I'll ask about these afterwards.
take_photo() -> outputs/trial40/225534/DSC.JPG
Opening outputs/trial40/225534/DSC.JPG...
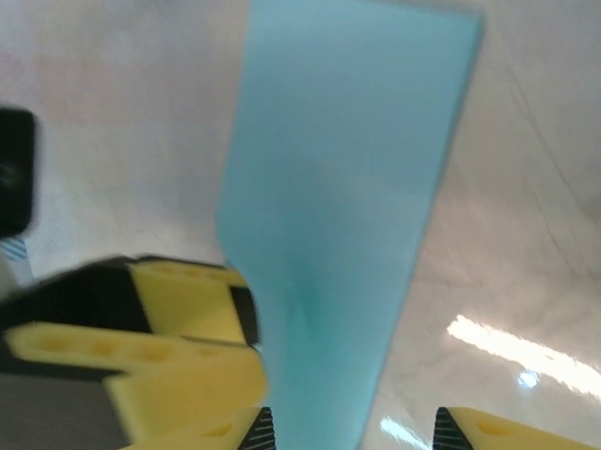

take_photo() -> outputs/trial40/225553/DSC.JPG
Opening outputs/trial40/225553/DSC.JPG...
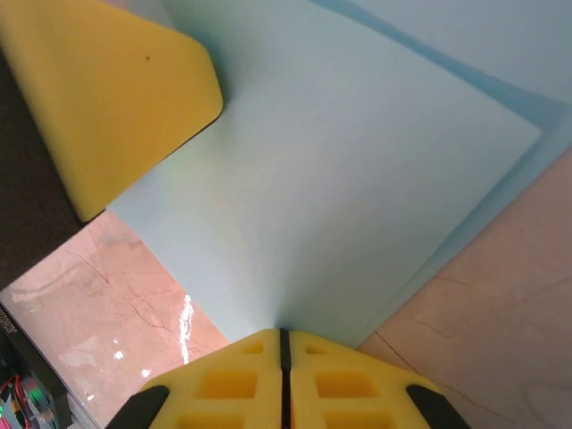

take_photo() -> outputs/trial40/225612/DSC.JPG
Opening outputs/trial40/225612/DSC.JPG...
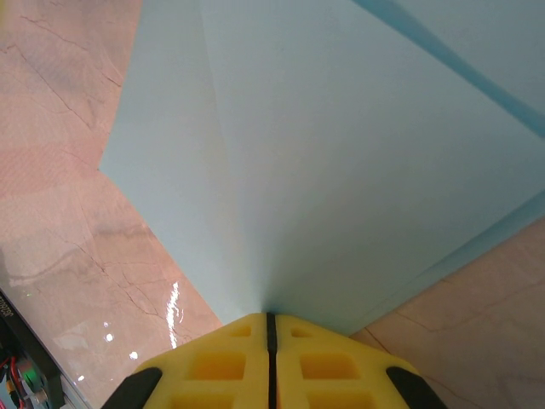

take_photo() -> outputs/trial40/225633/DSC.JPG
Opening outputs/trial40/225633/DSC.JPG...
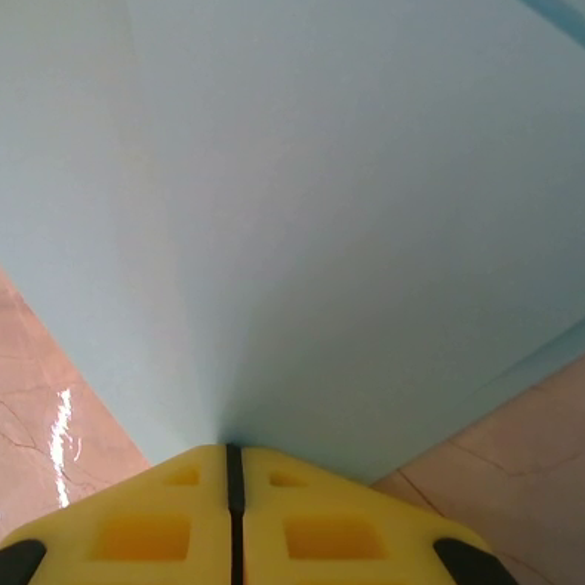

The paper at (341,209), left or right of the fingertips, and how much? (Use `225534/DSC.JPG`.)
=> Probably 0.4 cm to the left.
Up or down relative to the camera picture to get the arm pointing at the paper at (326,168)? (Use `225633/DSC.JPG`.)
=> Up in the wrist-cam view.
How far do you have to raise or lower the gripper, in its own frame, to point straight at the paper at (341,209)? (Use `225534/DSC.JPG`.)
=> 1.9 cm up in the tool frame.
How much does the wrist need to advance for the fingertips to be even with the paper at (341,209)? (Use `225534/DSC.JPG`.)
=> 8.8 cm along the approach axis.
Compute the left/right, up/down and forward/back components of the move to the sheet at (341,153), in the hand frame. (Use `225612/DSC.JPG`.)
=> The fingertips need to go 1.3 cm to the right, 5.2 cm up and 0.3 cm back.
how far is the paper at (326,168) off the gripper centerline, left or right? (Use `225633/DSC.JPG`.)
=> That's 1.0 cm to the right.
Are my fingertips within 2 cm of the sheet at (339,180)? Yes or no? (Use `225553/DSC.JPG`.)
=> no
